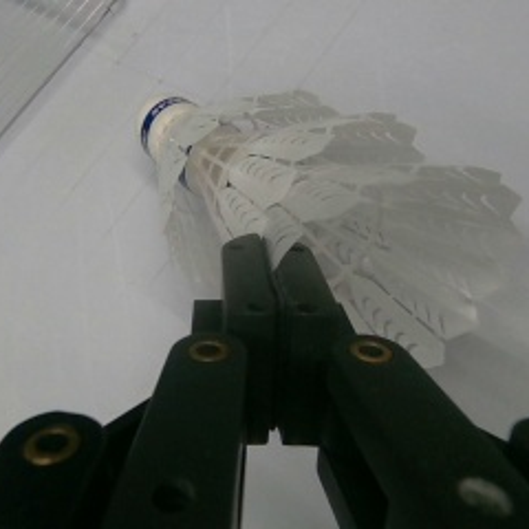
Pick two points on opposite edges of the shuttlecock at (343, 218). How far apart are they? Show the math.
Actual span ≈ 12.3 cm
Edges: (144, 148), (506, 276)
Span in pixels = √((506 − 144)² + (276 − 148)²) = 384 px
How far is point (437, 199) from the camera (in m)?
0.125
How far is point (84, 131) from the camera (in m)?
0.217
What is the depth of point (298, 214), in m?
0.111
